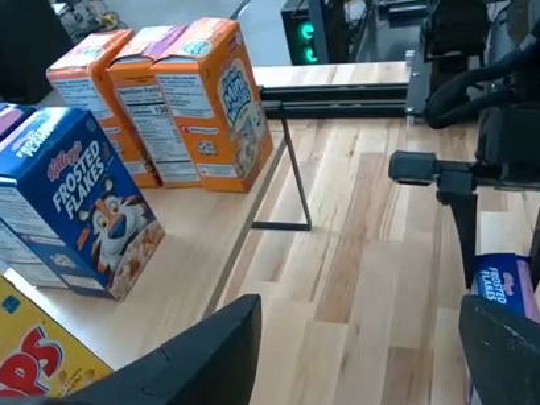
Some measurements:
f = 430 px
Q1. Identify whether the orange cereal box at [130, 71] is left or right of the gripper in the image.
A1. left

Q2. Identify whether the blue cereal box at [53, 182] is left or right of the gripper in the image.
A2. left

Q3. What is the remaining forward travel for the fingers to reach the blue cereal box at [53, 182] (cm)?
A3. 15.6

